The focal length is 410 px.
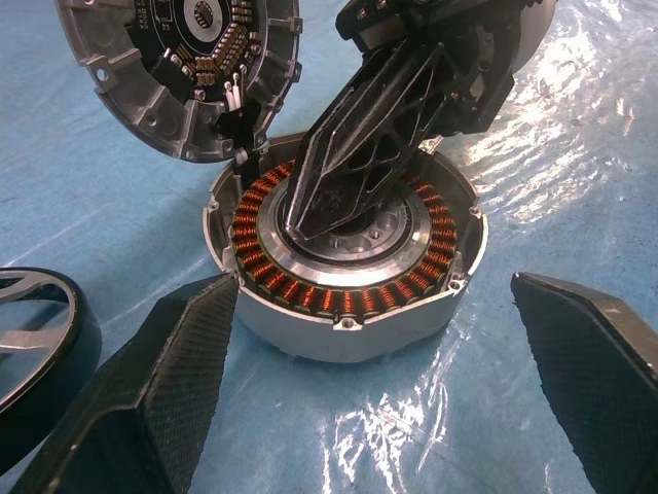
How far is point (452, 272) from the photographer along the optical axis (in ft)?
0.409

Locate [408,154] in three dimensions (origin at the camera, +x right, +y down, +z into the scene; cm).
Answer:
(2.5, -2.9, 12.8)

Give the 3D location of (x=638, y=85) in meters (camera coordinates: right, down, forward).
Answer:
(0.178, -0.094, 0.233)

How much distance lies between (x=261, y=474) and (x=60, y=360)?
0.061 meters

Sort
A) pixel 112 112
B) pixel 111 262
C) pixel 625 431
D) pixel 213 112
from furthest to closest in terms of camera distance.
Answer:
1. pixel 111 262
2. pixel 213 112
3. pixel 112 112
4. pixel 625 431

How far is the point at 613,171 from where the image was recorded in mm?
188

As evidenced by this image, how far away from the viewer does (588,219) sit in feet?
0.552

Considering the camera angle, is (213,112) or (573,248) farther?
(573,248)

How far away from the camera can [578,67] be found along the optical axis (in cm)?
24.5

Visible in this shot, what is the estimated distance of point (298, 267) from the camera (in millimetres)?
115

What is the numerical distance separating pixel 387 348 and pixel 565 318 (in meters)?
0.048

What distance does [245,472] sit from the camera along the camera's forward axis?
0.107 m

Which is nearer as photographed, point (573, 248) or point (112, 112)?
point (112, 112)

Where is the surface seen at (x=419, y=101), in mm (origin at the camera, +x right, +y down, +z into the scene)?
(27, -45, 124)

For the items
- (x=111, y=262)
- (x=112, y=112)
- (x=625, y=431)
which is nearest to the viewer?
(x=625, y=431)

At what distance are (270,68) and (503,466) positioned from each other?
139 mm

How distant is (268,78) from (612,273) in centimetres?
14.3

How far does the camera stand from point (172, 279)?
0.146m

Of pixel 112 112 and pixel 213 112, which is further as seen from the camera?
pixel 213 112

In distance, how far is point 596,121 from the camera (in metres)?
0.211

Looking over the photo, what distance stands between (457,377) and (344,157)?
2.94 inches

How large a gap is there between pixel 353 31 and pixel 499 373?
0.122 metres

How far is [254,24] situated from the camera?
5.08 inches
